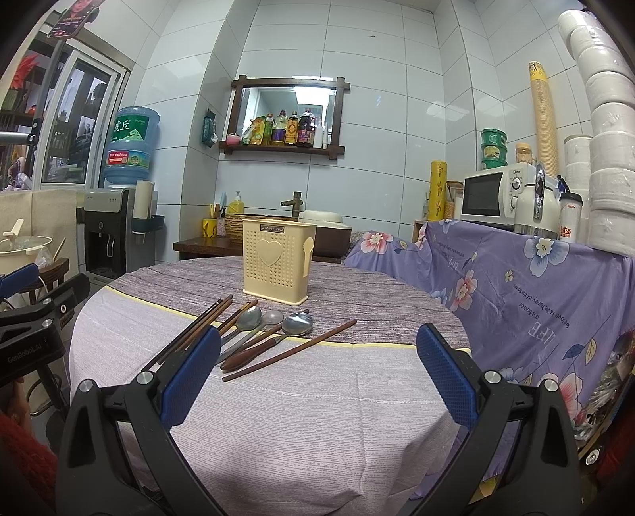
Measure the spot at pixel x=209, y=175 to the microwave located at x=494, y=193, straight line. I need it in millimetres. Roughly 1494 millimetres
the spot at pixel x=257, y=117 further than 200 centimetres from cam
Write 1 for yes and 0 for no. 0
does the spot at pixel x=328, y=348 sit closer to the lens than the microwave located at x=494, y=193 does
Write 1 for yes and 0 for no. 1
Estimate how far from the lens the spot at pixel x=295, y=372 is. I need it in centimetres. Roughly 25.9 centimetres
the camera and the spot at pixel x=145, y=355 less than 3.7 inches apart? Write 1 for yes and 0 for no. 0
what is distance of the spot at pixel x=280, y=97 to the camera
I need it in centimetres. Roughly 134.0 centimetres
